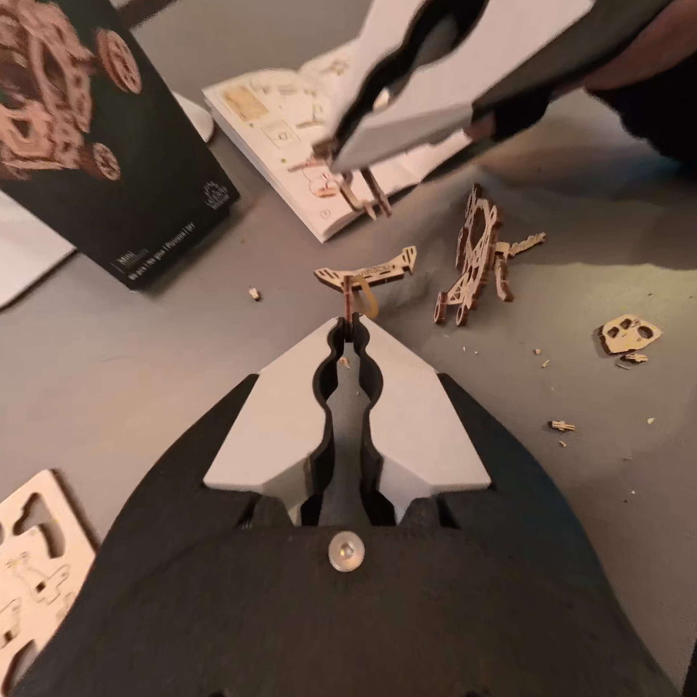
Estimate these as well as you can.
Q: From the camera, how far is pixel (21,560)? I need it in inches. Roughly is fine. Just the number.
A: 5
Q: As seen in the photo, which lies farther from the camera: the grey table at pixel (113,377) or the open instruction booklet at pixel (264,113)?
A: open instruction booklet
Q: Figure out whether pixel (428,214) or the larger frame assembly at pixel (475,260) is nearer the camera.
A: larger frame assembly at pixel (475,260)
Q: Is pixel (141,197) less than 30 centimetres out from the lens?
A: yep
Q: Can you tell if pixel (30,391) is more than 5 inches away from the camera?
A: yep
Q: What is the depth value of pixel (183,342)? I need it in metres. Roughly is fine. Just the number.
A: 0.18
